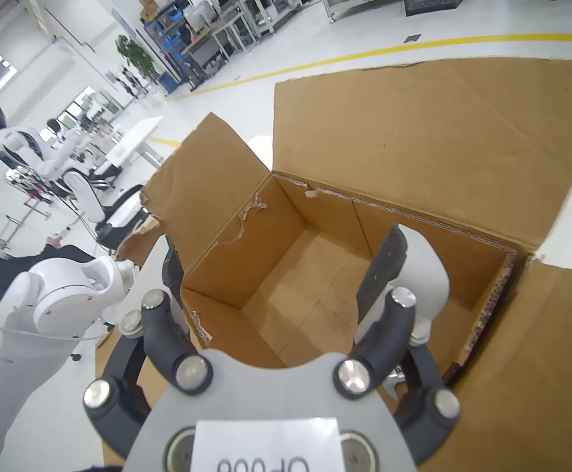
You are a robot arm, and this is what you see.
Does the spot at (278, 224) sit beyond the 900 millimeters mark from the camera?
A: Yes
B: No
B: No
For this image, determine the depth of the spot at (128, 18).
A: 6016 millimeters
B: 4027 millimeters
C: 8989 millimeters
B: 4027 millimeters
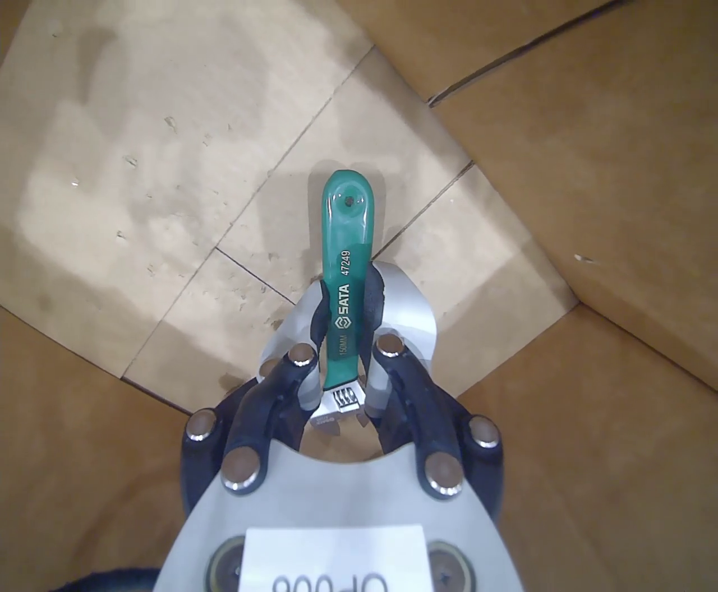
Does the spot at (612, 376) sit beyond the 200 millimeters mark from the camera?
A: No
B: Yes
A: No
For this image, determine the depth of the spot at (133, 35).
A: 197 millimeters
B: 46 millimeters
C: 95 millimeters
C: 95 millimeters
